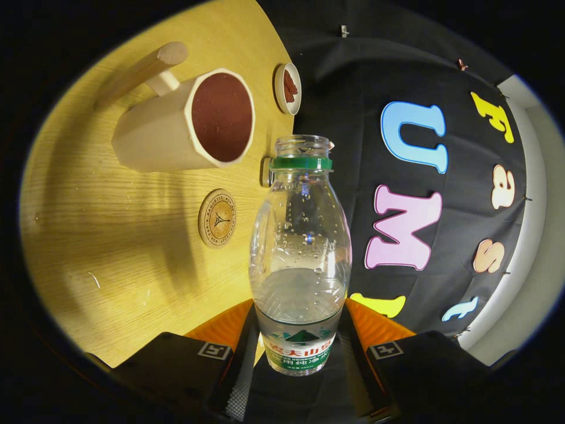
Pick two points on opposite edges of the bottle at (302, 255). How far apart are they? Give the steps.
Physical span ~ 5.5 cm
Opposite edges: (250, 252), (351, 258)
Span in pixels = sqrt((351 - 250)**2 + (258 - 252)**2) = 101 px
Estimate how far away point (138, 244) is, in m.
0.147
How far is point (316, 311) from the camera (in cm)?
9.5
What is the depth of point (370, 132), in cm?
59.5
